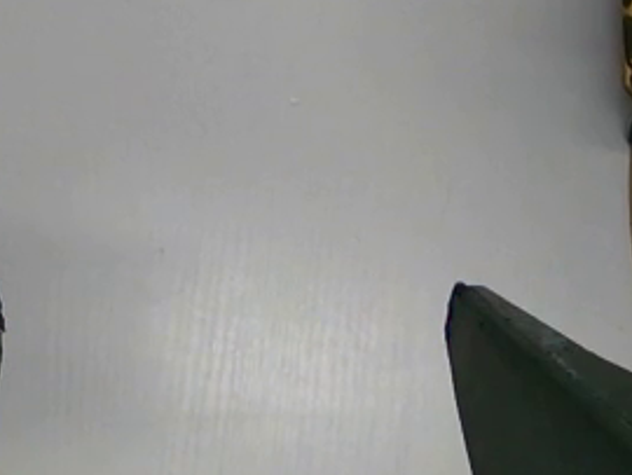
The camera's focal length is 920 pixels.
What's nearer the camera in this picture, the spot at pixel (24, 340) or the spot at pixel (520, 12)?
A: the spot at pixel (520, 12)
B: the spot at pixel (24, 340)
B
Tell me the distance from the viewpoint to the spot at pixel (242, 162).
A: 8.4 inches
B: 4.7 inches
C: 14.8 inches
C
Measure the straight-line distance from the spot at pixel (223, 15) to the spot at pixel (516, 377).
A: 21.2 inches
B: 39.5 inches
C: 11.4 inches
C
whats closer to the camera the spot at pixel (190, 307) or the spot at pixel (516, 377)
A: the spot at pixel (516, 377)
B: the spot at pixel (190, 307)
A
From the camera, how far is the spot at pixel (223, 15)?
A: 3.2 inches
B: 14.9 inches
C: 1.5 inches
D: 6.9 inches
B
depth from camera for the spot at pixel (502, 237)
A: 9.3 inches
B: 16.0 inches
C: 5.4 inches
B
